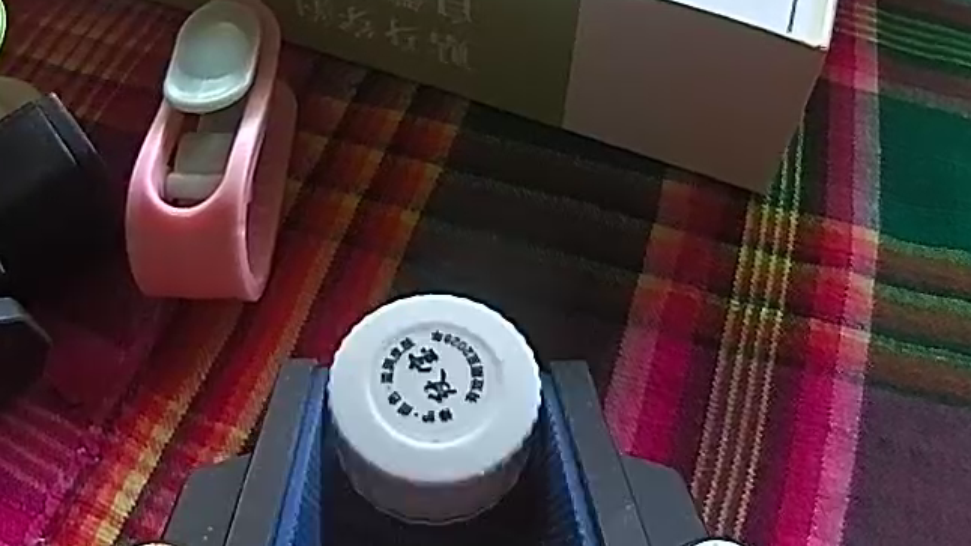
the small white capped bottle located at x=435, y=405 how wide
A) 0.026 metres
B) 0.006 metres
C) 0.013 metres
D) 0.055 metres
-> A
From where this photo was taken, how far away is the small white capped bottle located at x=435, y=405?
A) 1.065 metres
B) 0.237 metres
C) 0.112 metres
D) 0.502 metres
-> C
